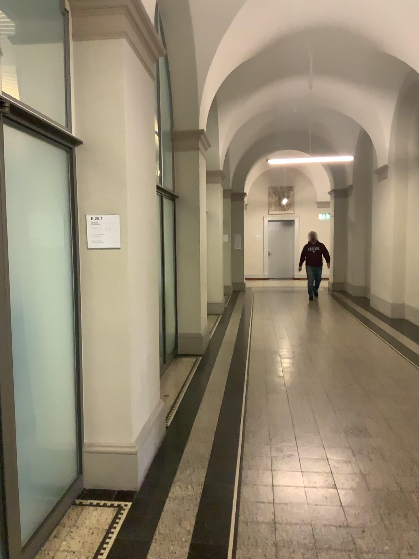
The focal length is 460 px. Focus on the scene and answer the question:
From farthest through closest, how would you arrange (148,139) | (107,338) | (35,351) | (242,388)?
(242,388)
(148,139)
(107,338)
(35,351)

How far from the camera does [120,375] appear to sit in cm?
294

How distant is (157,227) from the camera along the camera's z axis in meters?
3.58

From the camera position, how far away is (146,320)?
3.33 meters

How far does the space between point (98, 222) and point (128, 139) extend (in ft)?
1.79

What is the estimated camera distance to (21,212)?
2229 millimetres

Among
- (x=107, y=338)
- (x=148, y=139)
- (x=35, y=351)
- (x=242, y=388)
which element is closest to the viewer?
(x=35, y=351)

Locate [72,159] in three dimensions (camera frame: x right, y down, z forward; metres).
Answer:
(-0.85, -0.71, 2.91)

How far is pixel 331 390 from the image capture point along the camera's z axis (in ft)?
15.6

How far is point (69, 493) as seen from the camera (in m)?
2.79

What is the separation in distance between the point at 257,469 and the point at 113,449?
3.26 ft

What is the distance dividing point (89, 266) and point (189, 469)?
155cm

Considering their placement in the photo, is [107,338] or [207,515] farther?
[107,338]

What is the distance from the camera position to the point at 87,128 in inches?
112

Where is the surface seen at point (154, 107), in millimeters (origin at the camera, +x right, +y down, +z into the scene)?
(-406, -1259, 3520)

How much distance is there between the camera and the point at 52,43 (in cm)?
249

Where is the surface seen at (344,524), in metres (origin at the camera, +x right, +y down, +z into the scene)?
(0.75, 1.39, 2.57)

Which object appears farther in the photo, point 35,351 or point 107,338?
point 107,338

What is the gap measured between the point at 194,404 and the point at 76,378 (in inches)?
68.1

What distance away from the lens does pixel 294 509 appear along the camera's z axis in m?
2.72

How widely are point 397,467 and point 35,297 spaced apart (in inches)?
104

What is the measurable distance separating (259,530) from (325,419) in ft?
5.61
